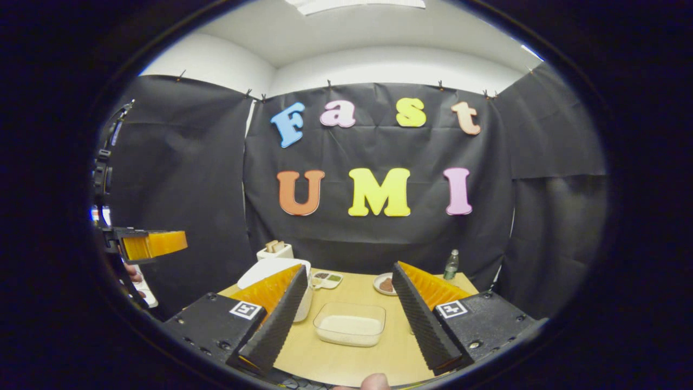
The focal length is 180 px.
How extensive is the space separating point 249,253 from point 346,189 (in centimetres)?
88.5

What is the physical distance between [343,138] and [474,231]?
1089 millimetres

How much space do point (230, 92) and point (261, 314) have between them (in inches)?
59.11

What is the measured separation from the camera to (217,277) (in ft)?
2.743

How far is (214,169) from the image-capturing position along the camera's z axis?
846 mm

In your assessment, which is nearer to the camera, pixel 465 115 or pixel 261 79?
pixel 465 115

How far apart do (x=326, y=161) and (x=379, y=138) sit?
1.239 feet

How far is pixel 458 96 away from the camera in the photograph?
92.8 cm

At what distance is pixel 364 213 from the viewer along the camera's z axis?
40.82 inches

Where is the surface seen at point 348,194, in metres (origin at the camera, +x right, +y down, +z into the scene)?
(0.005, -0.030, 1.059)

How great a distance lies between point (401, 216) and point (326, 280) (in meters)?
0.590

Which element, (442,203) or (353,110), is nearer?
(442,203)

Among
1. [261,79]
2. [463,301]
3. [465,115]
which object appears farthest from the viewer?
[261,79]

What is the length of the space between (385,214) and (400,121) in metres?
0.705

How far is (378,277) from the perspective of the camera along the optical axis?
2.702ft

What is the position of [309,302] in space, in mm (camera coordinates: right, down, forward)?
(-148, 450, 540)

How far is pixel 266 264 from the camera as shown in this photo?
621mm

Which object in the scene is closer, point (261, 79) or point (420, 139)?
point (420, 139)

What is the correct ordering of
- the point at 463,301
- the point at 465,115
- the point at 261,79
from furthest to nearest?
the point at 261,79
the point at 465,115
the point at 463,301

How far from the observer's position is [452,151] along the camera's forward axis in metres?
0.944

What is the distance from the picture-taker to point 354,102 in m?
1.065

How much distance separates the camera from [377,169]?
1.044 meters

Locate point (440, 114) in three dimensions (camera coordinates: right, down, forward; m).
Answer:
(0.657, -0.682, 0.968)
